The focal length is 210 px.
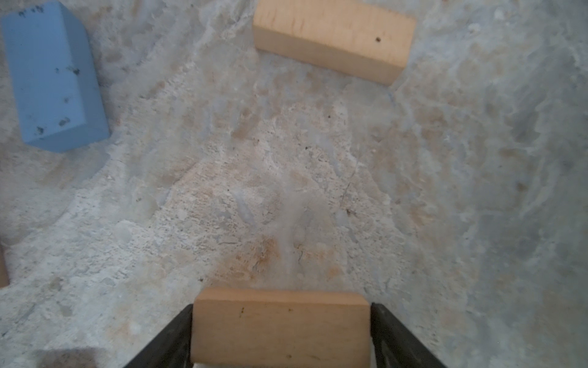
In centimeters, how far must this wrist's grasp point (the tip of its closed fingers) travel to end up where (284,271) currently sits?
1.8

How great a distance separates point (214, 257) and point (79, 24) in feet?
0.43

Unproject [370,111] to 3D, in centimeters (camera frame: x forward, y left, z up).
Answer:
(10.9, -4.7, 4.3)

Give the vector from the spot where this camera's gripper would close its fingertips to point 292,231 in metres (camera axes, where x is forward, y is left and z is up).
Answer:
(0.009, -0.006, 0.034)

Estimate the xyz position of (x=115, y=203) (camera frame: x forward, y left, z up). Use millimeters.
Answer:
(105, 85, -2)

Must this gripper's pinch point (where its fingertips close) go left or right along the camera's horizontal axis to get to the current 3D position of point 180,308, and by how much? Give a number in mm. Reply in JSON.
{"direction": "left", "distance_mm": 49}

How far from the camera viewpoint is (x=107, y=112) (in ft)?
0.36

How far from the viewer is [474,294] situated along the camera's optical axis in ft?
0.33

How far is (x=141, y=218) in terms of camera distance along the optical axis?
10.4 centimetres

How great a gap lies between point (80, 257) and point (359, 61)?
16.6 centimetres

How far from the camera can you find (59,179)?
0.11 meters

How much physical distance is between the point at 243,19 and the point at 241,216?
101 millimetres

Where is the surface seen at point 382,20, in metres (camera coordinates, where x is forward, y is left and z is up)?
(0.099, -0.048, 0.080)

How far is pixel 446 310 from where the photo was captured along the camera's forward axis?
101 mm

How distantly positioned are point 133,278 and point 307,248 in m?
0.09

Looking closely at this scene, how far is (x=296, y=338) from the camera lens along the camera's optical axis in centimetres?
7.8

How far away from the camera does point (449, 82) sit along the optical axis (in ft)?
0.36

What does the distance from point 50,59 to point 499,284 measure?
23.7 cm

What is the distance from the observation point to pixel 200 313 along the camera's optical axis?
80 mm

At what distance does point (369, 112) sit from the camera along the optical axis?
10.9cm

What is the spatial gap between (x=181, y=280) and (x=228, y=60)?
4.31 inches

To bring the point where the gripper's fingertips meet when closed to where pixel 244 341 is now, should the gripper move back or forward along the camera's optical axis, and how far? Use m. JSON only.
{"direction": "back", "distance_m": 0.017}
